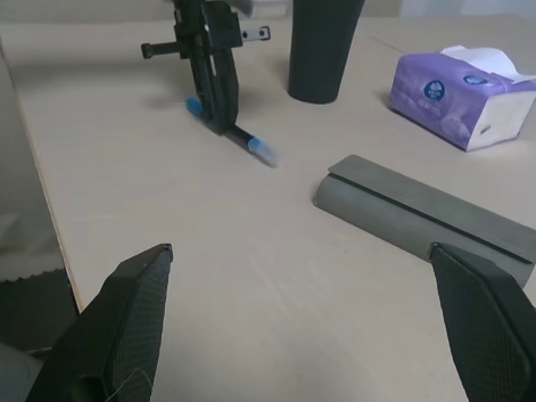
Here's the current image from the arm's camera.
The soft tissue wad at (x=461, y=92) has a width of 14.9 centimeters.
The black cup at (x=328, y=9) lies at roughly 45.8 centimeters from the camera.
